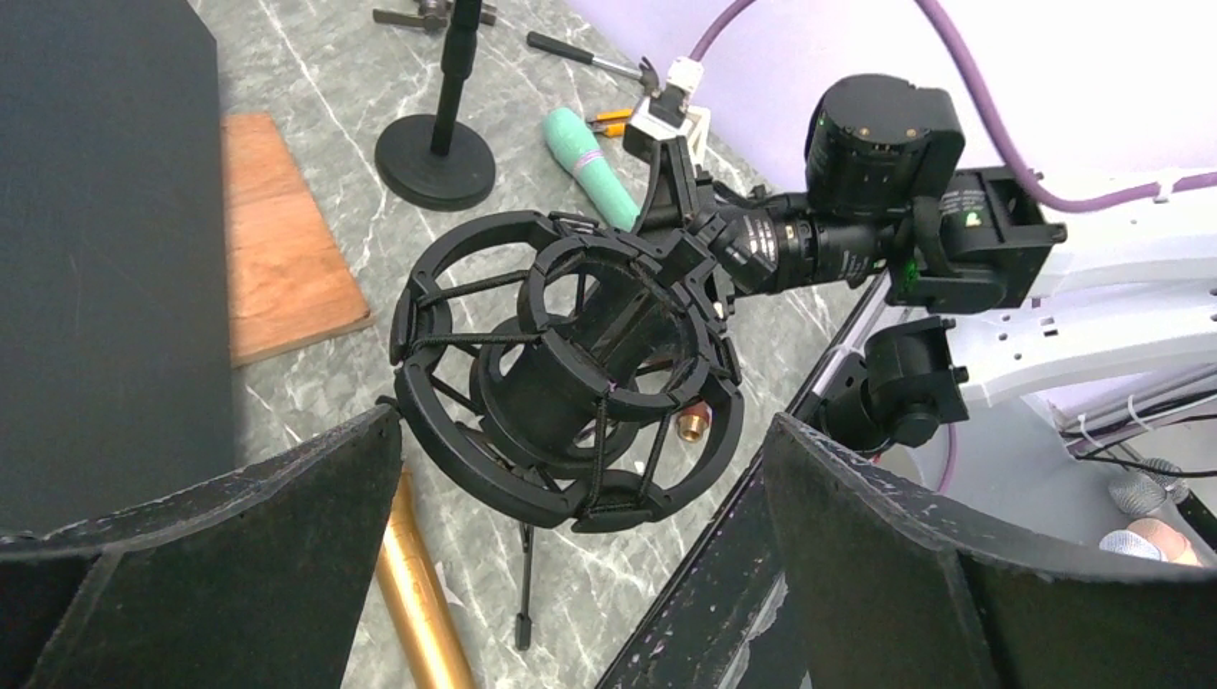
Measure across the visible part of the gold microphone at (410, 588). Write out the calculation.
Physical size ≈ 3.3 cm
Edge pixels: (383, 597), (438, 580)
Apparent size = √((438 - 383)² + (597 - 580)²) = 58 px
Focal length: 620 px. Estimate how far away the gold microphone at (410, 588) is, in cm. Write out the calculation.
Depth = focal length · physical size / apparent size = 620 · 3.3 / 58 = 35.3 cm
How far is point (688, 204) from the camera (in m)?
0.312
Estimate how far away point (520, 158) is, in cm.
63.0
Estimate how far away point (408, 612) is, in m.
0.368
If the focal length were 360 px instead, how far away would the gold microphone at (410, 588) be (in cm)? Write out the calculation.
Depth = focal length · physical size / apparent size = 360 · 3.3 / 58 = 20.5 cm
